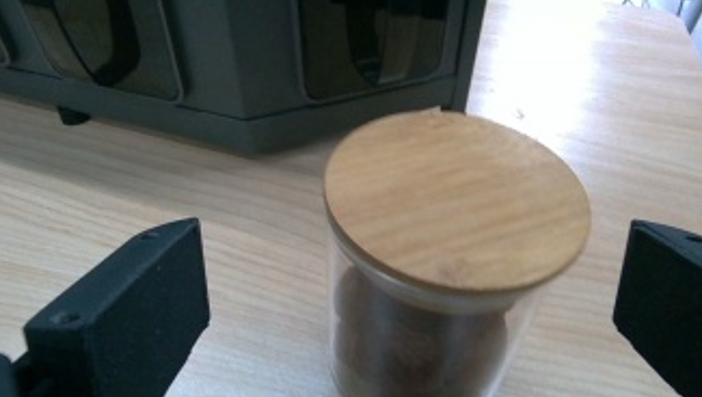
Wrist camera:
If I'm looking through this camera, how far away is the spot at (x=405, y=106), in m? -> 0.243
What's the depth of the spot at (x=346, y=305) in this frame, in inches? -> 4.7
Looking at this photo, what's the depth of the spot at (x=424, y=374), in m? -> 0.117
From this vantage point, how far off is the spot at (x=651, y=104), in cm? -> 29.2
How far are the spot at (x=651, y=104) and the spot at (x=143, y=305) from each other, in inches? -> 12.7
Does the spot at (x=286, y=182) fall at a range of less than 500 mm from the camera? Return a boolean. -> true
